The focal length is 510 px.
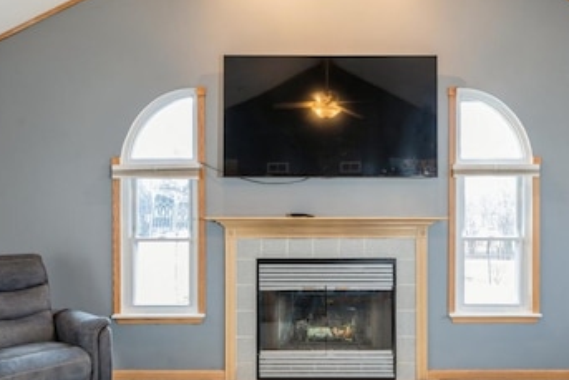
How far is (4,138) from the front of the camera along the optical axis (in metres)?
4.47

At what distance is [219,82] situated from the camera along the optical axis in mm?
4377

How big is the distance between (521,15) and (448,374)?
3051 mm

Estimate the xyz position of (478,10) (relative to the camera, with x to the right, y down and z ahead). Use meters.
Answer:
(1.63, -1.49, 4.26)

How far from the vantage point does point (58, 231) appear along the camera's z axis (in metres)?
4.39

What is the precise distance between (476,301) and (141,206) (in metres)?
2.96

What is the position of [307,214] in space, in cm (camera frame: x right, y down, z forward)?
(20, 21, 422)

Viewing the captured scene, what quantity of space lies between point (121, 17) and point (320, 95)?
180 cm

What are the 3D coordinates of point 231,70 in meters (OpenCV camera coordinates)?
(-0.42, -0.97, 4.29)

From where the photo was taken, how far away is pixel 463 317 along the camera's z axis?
13.5ft

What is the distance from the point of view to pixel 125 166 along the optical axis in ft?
14.3

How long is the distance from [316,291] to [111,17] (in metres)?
2.85

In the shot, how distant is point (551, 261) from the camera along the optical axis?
4096 mm

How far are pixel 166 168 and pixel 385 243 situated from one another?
1.92 m

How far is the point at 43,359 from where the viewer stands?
327cm

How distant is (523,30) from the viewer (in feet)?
13.8

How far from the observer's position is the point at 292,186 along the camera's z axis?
428 centimetres

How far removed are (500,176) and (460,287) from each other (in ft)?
3.27
